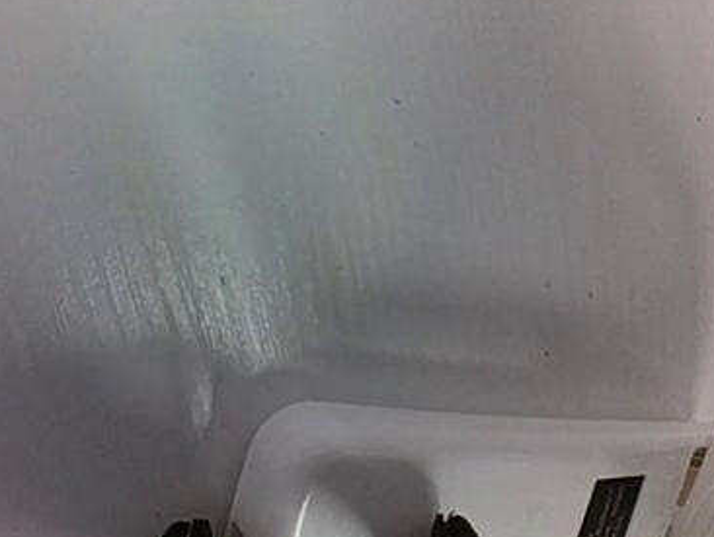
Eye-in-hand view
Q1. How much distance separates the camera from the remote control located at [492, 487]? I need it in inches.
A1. 4

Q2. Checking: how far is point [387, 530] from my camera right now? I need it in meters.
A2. 0.09

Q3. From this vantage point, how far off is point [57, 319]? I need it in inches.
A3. 3

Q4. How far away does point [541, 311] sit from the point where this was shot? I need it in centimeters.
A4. 13

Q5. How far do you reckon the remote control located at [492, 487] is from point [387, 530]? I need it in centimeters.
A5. 2

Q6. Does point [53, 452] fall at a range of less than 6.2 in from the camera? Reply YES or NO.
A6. YES

